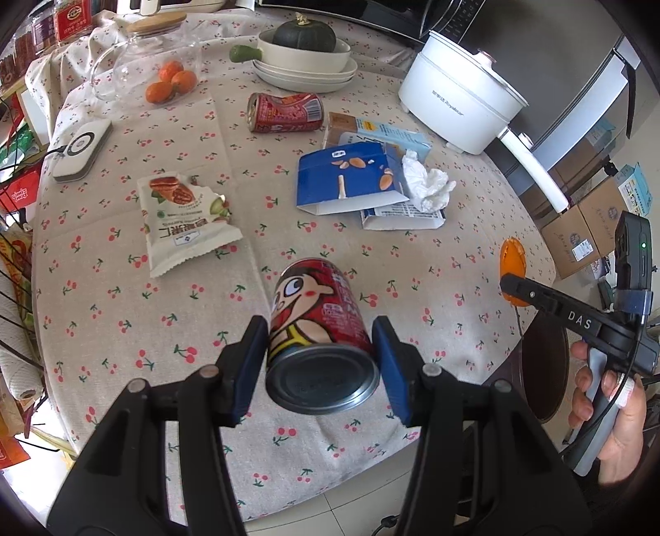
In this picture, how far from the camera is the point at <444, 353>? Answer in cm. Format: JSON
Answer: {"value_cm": 21.1}
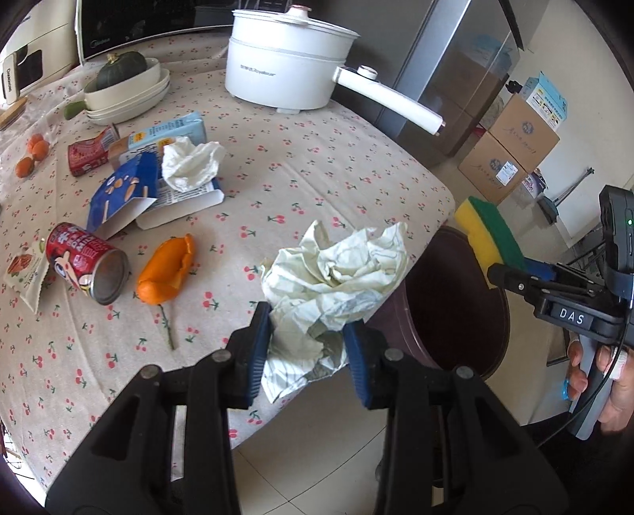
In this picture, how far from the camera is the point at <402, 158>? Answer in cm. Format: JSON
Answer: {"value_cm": 39.5}
